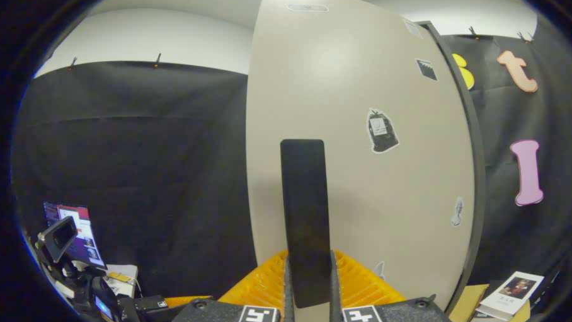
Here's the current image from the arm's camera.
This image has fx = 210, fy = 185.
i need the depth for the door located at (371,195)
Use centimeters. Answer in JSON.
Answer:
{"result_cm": 15.0}
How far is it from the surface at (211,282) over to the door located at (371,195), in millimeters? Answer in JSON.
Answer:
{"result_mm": 517}
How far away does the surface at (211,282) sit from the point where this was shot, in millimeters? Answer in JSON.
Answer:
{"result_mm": 429}
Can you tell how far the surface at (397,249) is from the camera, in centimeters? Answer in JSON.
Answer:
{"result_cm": 14.3}
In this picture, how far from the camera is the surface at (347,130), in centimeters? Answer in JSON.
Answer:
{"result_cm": 15.6}
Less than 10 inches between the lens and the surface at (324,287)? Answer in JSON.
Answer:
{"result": true}
